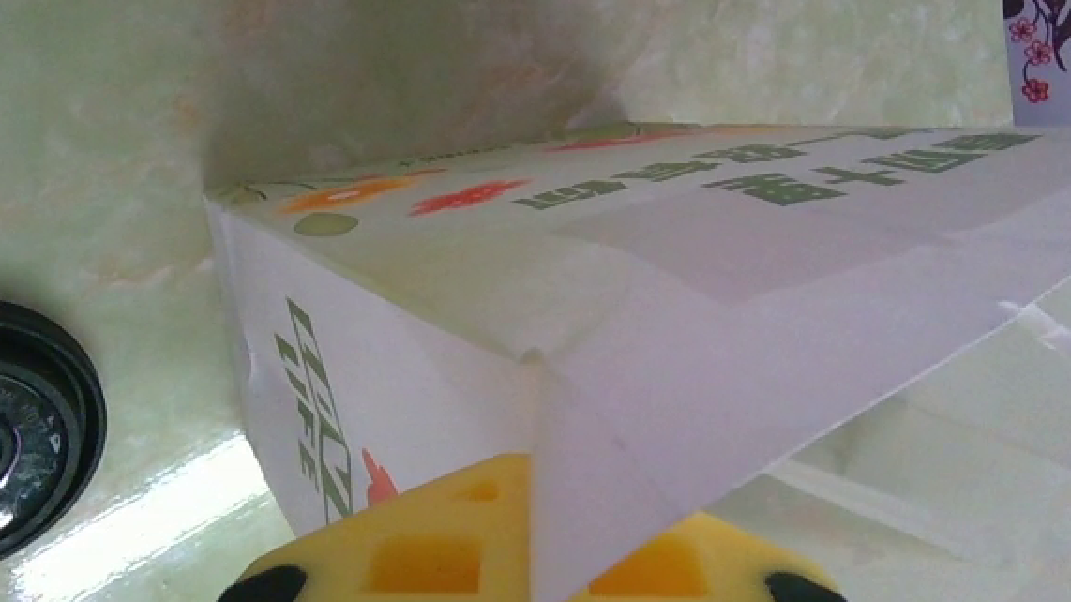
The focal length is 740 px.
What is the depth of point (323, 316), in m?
0.164
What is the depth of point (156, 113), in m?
0.269
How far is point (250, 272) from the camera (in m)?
0.227
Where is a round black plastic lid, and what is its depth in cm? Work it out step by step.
Pixel: (12, 394)
Edge pixels: (14, 304), (14, 552)
Size in the image = 552 - 304 = 248 px
Physical size ≈ 8.2 cm
Depth = focal length * physical size / size in the image = 740 * 8.2 / 248 = 24.5 cm
